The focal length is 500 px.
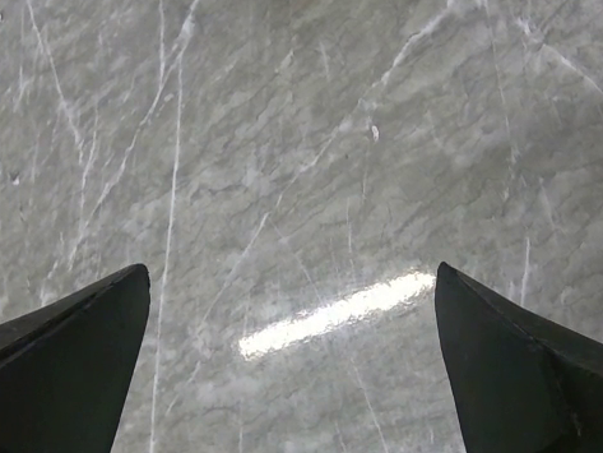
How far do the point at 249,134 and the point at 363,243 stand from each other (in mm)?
111

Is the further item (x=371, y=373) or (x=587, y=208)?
(x=371, y=373)

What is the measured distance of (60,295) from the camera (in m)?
0.414

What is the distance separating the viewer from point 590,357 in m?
0.079

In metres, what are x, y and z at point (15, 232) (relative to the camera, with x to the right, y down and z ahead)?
(-0.264, 0.006, 0.462)

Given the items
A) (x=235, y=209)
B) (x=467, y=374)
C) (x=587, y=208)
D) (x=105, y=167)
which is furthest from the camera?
(x=105, y=167)

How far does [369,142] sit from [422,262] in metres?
0.075

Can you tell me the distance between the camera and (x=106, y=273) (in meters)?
0.387

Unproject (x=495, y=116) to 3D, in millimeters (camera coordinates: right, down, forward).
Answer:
(97, -55, 247)

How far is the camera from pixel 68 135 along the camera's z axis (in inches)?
17.25

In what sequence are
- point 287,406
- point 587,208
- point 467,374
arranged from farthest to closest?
point 287,406, point 587,208, point 467,374

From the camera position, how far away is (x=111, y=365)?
0.402 feet

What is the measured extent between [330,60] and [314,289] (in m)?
0.138

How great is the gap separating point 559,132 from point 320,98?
135mm

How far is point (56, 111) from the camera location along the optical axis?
453 millimetres

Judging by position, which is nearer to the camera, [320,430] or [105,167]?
[320,430]

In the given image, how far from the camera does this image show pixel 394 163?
0.273 metres

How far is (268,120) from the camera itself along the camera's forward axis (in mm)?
323

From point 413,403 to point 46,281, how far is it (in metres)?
0.327

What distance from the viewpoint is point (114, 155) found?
1.314ft

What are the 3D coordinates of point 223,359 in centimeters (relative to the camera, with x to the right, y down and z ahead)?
(-4.9, 8.3, 31.6)

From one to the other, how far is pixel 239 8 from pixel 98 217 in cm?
19.5

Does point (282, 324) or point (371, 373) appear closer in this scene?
point (371, 373)
